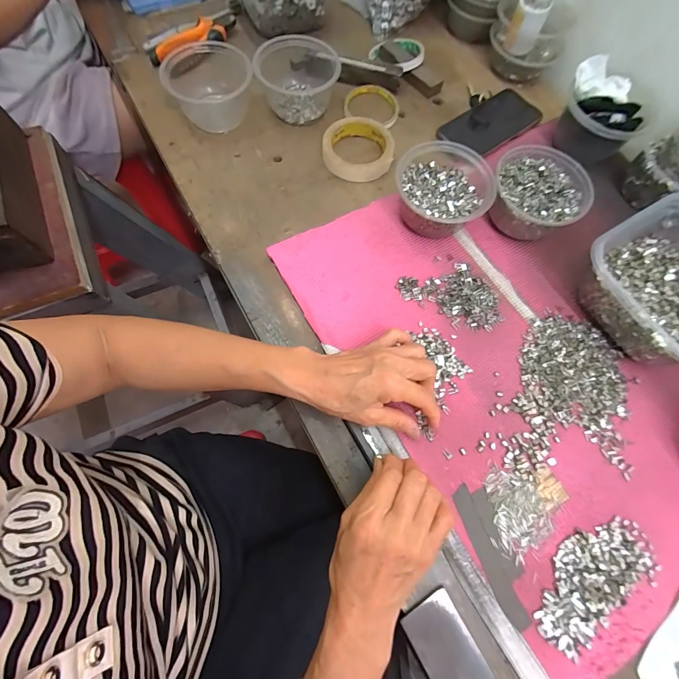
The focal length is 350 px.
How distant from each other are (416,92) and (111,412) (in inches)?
45.53

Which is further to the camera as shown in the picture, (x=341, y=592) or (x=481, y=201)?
(x=481, y=201)

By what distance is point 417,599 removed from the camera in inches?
12.67

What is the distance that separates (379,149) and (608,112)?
0.30 metres

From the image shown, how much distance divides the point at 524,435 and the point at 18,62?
101.2 centimetres

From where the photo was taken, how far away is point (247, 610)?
41.7cm

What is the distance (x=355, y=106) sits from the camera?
1.789 ft

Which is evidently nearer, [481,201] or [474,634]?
[474,634]

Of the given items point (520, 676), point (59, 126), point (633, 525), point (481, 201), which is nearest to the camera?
point (520, 676)

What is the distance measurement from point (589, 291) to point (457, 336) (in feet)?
0.51

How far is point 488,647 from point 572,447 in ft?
0.67

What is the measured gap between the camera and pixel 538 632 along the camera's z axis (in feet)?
1.00

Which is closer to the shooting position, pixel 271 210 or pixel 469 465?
pixel 469 465

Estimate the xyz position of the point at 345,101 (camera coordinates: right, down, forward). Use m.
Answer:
(0.009, -0.360, 0.525)

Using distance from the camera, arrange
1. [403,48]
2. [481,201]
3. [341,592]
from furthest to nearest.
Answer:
1. [403,48]
2. [481,201]
3. [341,592]

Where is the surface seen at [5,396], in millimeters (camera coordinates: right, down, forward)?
(-217, 37, 226)

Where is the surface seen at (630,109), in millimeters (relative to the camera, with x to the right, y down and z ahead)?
(389, -307, 465)

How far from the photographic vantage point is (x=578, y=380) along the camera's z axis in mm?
384

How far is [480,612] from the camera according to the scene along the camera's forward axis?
1.030ft

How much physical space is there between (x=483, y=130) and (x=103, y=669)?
837 millimetres

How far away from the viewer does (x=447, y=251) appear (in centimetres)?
43.9

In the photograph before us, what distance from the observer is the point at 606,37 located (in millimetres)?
496

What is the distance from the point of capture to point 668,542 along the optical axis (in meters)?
0.34
